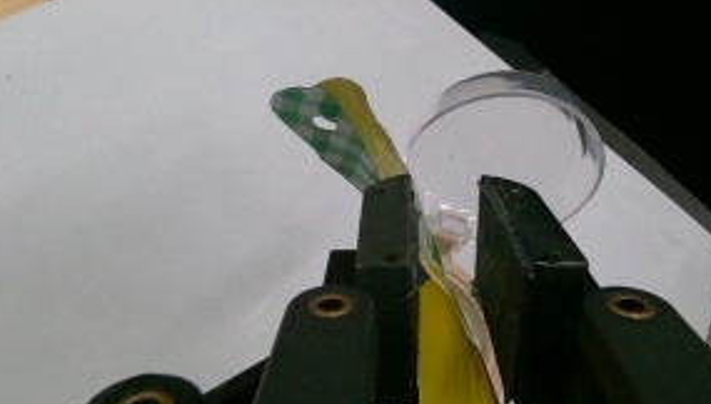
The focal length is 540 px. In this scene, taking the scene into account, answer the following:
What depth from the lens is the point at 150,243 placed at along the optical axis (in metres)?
0.305

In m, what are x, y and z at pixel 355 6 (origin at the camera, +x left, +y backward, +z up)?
(-0.001, -0.459, 0.164)

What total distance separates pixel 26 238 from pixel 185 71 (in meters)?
0.146

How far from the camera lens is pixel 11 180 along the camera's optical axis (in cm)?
29.9

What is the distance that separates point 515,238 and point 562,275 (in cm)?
1.1

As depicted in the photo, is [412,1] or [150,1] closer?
[150,1]

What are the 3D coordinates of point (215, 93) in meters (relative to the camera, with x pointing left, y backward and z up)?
(0.092, -0.369, 0.072)

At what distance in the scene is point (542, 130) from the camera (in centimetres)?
19.9

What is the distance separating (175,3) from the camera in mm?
397

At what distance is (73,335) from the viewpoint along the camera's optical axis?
0.888 feet

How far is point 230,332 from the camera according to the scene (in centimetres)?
29.4

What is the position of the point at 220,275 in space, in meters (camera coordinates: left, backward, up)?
(0.075, -0.309, -0.041)

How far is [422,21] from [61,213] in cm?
32.7

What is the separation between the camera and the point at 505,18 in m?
0.681

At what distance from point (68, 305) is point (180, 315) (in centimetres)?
5.3

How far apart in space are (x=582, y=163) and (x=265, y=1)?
0.306 metres

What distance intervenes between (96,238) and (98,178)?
37 mm

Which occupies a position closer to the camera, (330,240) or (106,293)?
(106,293)

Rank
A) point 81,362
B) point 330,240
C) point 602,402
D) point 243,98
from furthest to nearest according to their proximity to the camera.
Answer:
1. point 243,98
2. point 330,240
3. point 81,362
4. point 602,402

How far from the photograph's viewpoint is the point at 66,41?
13.89 inches

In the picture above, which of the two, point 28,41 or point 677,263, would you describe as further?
point 677,263

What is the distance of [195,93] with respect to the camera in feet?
1.196

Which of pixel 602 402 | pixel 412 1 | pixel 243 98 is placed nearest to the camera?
pixel 602 402
